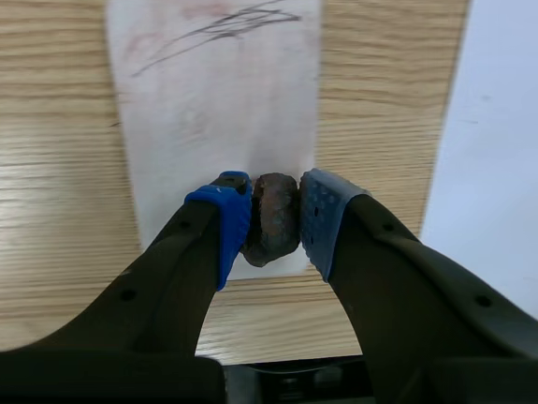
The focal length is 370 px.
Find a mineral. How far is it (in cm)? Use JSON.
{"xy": [269, 228], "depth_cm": 13.0}
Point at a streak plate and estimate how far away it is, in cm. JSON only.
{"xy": [221, 113], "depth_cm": 10.7}
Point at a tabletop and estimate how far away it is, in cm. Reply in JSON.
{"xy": [24, 142], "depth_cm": 12.0}
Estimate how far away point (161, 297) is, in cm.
7.8
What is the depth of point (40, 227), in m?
0.133
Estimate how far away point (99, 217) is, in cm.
13.3
